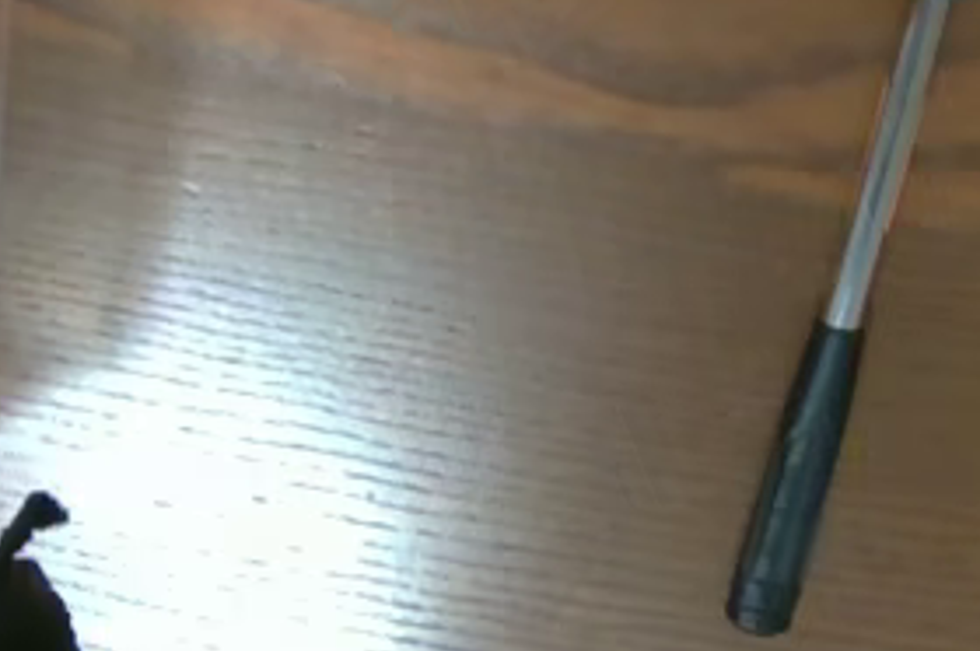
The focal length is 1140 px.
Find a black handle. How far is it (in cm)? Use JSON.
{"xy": [799, 474], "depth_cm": 27.1}
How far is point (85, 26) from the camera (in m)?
0.257
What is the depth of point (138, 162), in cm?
26.4
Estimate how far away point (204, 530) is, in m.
0.283
